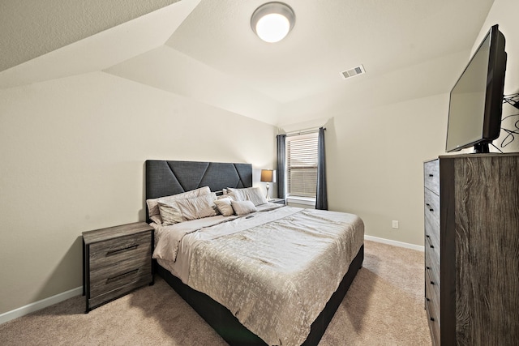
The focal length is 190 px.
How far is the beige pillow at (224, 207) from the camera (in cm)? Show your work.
Endpoints: (222, 198), (226, 216)
Actual span ≈ 27.5 cm
Span in the image = √((226 − 222)² + (216 − 198)²) = 18 px
Distance from the camera = focal length × actual span / span in the image = 190 × 27.5 / 18 = 290.3 cm
